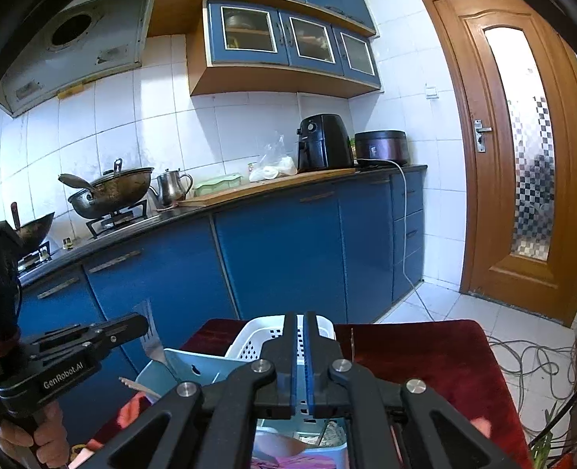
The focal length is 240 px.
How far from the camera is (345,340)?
0.38 metres

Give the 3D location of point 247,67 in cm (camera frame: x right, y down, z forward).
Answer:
(-18.3, -72.6, 85.0)

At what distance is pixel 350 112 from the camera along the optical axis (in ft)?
5.30

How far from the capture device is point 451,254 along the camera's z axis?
1.28m

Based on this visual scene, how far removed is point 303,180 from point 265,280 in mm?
357

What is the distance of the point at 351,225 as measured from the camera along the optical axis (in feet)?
3.29

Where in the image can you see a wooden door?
(532, 162)

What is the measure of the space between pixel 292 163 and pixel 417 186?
82.1cm

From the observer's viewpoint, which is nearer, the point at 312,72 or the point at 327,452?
the point at 327,452

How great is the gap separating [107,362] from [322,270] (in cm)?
83.4

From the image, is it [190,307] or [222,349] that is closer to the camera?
[222,349]

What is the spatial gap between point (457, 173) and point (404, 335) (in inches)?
48.44

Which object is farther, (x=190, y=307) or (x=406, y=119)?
(x=406, y=119)

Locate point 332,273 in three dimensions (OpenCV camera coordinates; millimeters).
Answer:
(182, 162, 978)

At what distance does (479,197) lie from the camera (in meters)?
1.04

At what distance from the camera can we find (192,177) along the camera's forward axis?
1045 mm

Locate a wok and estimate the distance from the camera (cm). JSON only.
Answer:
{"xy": [108, 190], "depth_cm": 56.8}

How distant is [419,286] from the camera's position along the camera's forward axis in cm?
146.3

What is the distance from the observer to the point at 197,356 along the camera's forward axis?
0.652ft

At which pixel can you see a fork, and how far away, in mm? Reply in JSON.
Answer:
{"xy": [151, 339], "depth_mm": 196}
